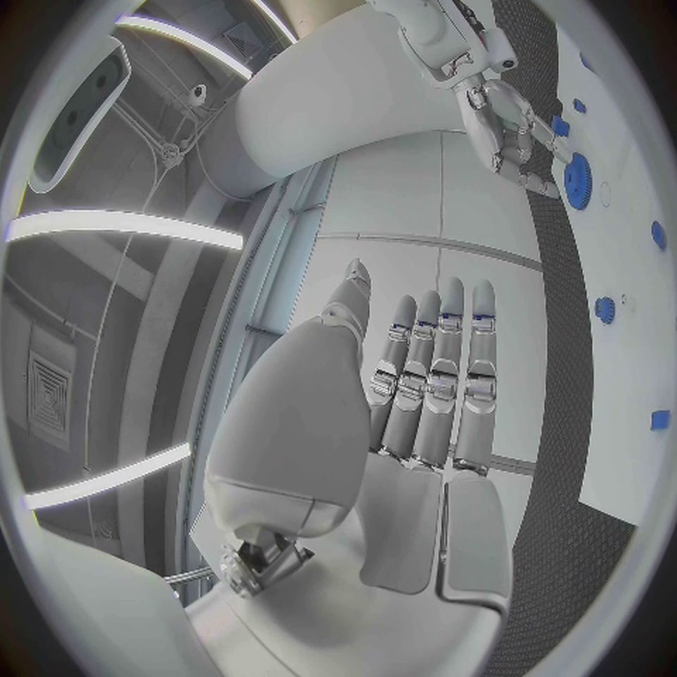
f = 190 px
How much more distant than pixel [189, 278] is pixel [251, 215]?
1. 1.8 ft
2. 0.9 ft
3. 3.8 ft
2.
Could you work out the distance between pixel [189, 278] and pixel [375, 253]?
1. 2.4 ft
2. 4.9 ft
2.
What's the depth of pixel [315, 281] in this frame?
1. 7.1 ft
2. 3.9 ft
2.
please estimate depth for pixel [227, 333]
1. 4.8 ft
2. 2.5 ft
1.
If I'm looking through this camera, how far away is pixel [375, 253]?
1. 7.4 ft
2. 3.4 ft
2.
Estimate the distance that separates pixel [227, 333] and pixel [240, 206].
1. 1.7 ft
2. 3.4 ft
2.
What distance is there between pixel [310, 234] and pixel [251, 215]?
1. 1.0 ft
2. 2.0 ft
2.
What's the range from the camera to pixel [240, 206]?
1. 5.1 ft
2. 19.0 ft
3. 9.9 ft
1.
